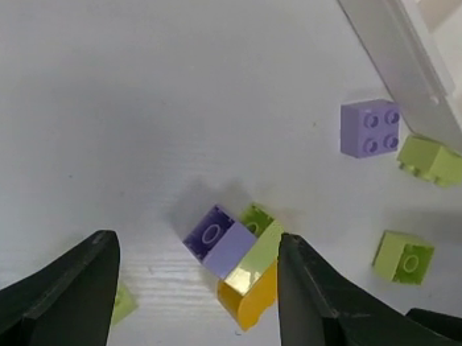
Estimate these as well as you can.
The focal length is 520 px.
Would a gripper starting at the right edge of the image have less or more risk of hitting the purple lego at column 370, row 122 than one at the left edge?
a. more b. less

a. more

Would a gripper entering from the left border of the photo reach the purple lego at column 370, row 122 sooner than one entering from the right border?
a. yes b. no

b. no

